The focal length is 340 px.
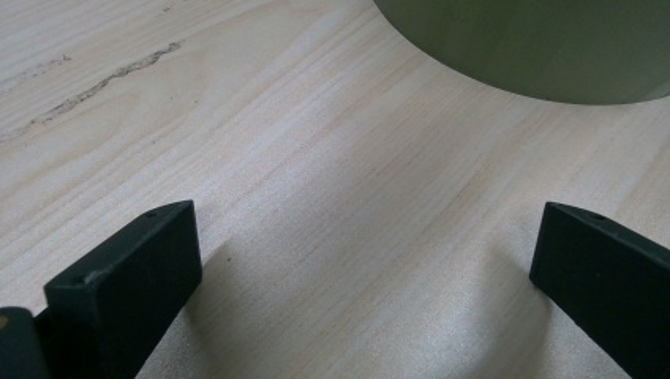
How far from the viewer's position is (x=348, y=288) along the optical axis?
9.6cm

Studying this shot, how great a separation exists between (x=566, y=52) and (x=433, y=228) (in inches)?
2.77

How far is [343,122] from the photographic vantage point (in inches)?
4.78

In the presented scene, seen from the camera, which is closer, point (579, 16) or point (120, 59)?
point (579, 16)

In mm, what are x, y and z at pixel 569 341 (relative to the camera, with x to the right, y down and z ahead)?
(62, 40, 90)

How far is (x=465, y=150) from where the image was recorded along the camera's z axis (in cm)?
11.6

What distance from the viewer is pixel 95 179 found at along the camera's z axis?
111 mm

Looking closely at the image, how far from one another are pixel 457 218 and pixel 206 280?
0.076 meters

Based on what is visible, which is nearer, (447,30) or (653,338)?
(653,338)

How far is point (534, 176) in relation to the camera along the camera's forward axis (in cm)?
11.2

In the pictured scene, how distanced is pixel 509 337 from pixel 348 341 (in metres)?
0.043

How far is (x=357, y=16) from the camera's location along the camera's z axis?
14.6 cm

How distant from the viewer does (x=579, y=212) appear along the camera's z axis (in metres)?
0.077

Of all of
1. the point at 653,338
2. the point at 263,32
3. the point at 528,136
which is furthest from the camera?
the point at 263,32

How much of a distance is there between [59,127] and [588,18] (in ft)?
0.571

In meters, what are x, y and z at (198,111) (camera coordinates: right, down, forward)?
(-0.049, -0.028, 0.124)

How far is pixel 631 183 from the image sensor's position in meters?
0.110

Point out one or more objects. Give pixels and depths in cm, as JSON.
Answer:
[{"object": "pale wooden desk", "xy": [301, 157], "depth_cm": 11.5}, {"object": "green bin", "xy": [538, 48], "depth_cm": 11.0}]
